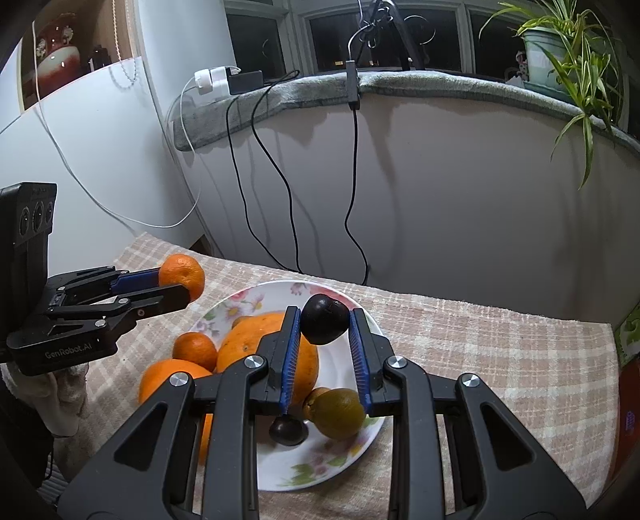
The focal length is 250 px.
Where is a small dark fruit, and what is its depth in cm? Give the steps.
Location: (325, 317)
Opposite edges: (312, 344), (335, 299)
Span in the image = √((335 - 312)² + (344 - 299)²) = 51 px
Actual span ≈ 2.5 cm
Distance from the camera = focal length × actual span / span in the image = 250 × 2.5 / 51 = 12.3 cm
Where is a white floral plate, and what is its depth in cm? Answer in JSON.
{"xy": [319, 459], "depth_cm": 11.3}
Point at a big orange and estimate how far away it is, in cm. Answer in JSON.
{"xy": [183, 269], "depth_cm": 15.5}
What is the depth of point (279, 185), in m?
0.433
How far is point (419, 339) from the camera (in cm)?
19.3
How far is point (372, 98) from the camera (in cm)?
26.9
